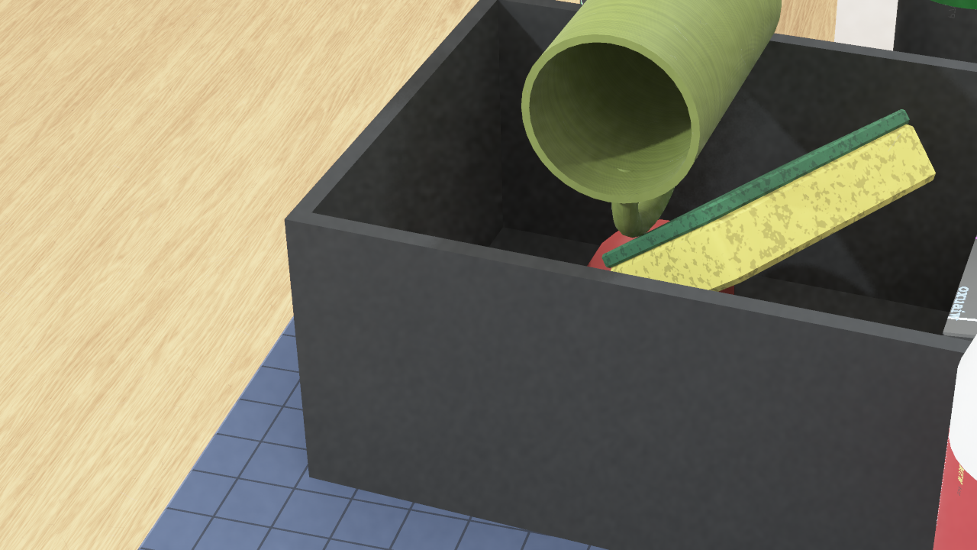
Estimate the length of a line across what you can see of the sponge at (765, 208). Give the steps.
Real span ~ 3.1 cm
Edges: (752, 181), (789, 256)
Span in pixels = sqrt((789 - 752)**2 + (256 - 181)**2) = 84 px
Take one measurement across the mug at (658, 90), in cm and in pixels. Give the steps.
Real span ~ 6.5 cm
Edges: (562, 30), (716, 126)
Span in pixels = sqrt((716 - 562)**2 + (126 - 30)**2) = 181 px
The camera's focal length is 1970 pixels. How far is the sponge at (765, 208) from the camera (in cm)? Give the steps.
Distance = focal length * real span / span in pixels = 1970 * 3.1 / 84 = 72.7 cm
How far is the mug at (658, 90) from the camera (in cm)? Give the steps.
Distance = focal length * real span / span in pixels = 1970 * 6.5 / 181 = 70.7 cm
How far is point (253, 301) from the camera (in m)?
2.387
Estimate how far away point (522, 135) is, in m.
0.889
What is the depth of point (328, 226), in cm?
70.5
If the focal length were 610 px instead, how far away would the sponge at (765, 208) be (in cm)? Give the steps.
Distance = focal length * real span / span in pixels = 610 * 3.1 / 84 = 22.5 cm
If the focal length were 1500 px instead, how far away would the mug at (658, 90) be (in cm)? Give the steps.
Distance = focal length * real span / span in pixels = 1500 * 6.5 / 181 = 53.9 cm
